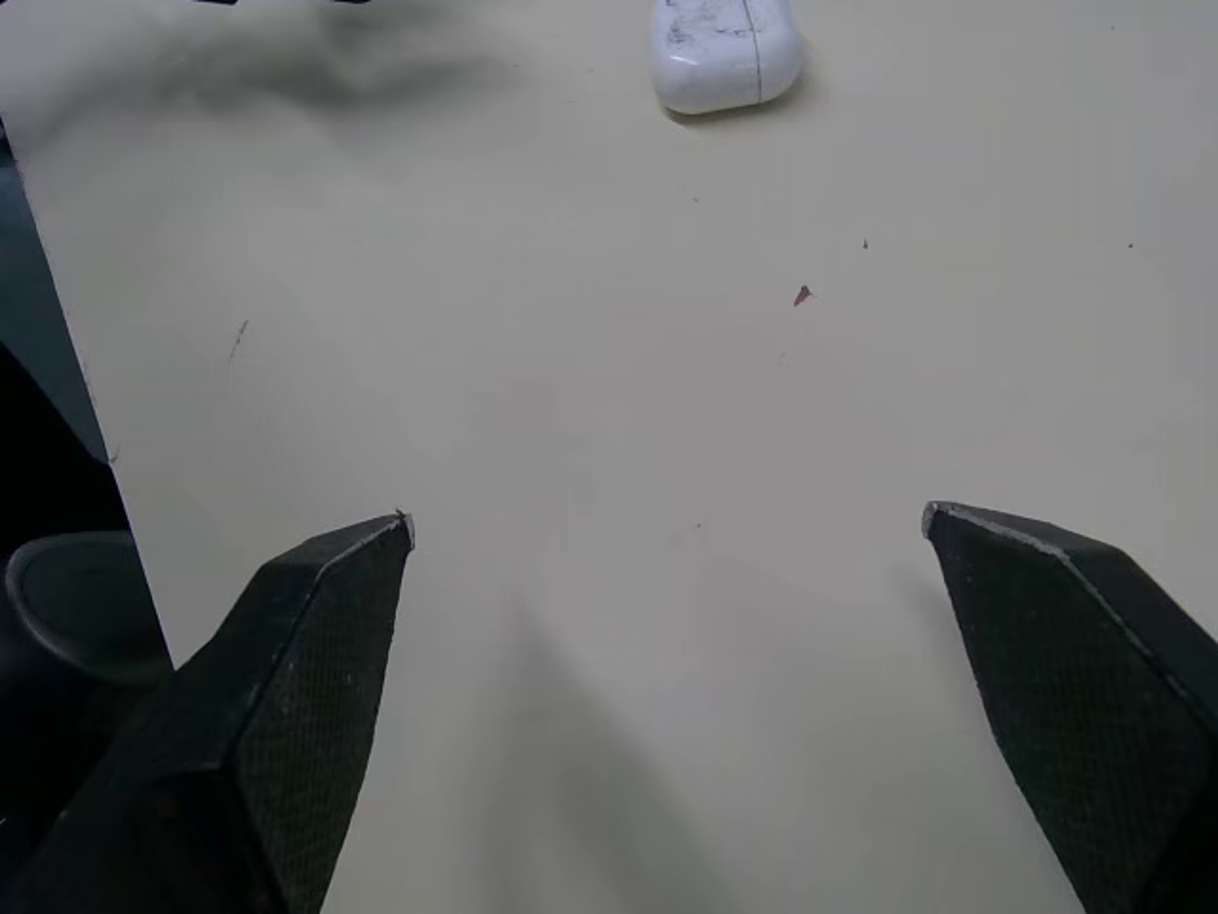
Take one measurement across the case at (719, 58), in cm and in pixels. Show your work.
Physical span ≈ 4.5 cm
Edges: (653, 58), (805, 58)
Span in pixels = 805 − 653 = 152 px
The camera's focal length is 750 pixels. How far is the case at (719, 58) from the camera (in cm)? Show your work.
Depth = focal length × physical span ÷ span in pixels = 750 × 4.5 ÷ 152 = 22.2 cm
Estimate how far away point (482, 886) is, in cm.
11.7
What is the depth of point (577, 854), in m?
0.119
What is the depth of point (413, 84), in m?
0.281
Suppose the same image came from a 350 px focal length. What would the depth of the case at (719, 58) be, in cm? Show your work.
Depth = focal length × physical span ÷ span in pixels = 350 × 4.5 ÷ 152 = 10.4 cm
